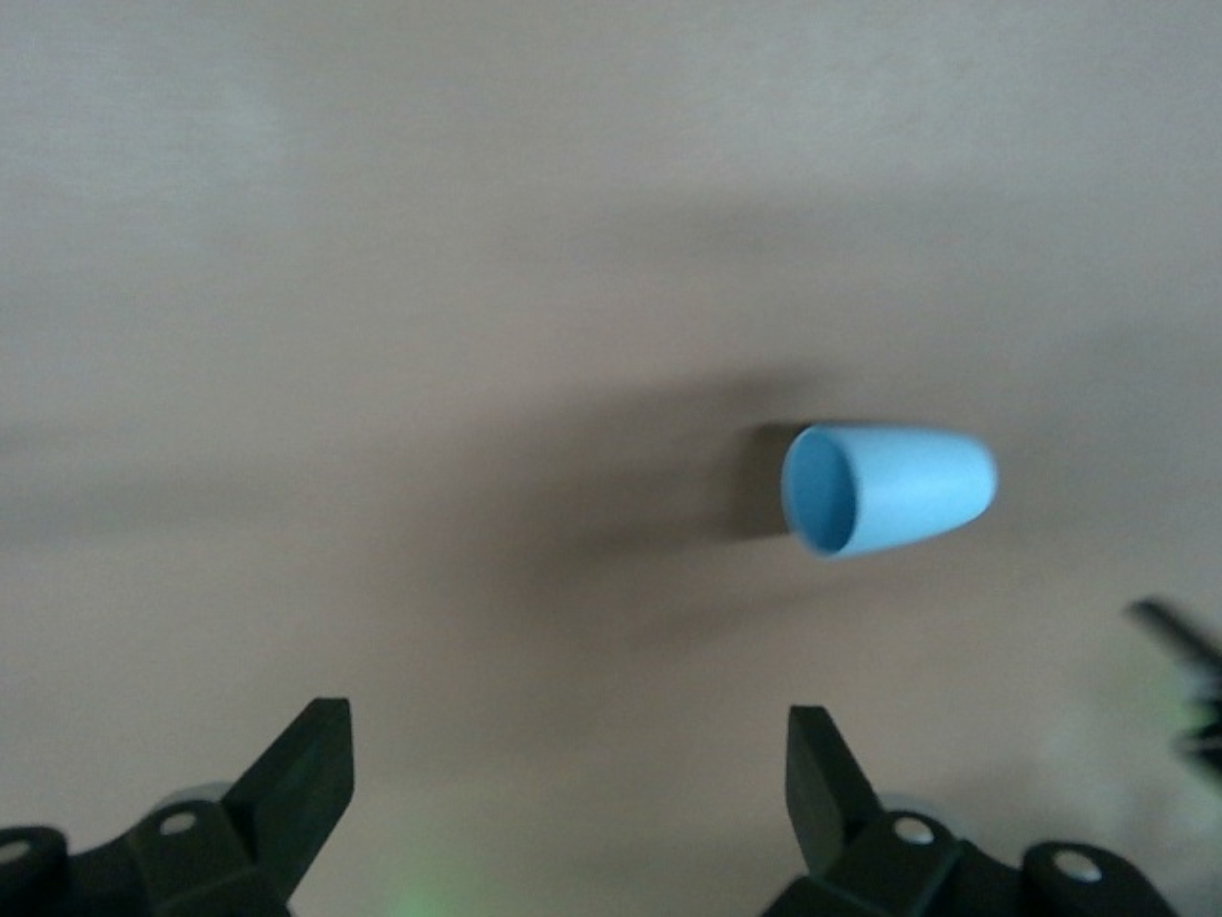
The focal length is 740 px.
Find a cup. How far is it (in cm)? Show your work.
Position in the image: (863, 488)
Edges: (781, 491), (993, 491)
Span in the image = 993 - 781 = 212 px
Actual span ≈ 12.5 cm
Distance from the camera = focal length * actual span / span in the image = 740 * 12.5 / 212 = 43.6 cm
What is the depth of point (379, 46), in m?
0.336
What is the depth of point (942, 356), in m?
0.462
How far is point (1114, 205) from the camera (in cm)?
44.8
